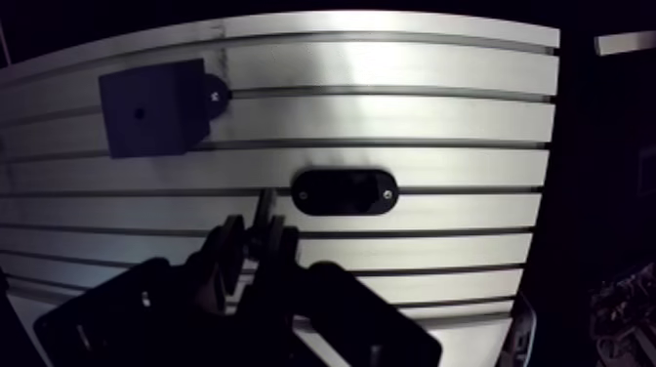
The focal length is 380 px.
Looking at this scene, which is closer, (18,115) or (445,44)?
(445,44)

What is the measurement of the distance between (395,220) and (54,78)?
41.5 centimetres

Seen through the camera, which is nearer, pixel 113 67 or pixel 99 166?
pixel 113 67

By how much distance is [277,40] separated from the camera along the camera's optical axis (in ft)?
1.049

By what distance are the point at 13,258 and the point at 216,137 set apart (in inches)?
17.06

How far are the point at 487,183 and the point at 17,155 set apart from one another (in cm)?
57.5

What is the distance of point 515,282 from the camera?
1.346ft

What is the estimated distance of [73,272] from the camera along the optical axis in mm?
436

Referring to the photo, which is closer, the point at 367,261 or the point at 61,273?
the point at 367,261

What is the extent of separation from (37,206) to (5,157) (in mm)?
85

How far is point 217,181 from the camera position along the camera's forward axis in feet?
1.219

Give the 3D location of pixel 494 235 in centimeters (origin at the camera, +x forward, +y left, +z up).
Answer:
(38.6, -19.0, -4.7)

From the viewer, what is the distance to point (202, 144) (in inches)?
14.29

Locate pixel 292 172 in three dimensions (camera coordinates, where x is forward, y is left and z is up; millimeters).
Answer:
(365, 31, 21)

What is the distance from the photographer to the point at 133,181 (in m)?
0.376

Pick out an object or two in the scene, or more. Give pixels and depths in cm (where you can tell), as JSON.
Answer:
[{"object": "bolt", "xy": [265, 214]}, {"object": "black oval holder", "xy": [343, 192], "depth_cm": 35.1}]

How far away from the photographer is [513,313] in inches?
17.28

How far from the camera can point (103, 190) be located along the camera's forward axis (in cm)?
38.3
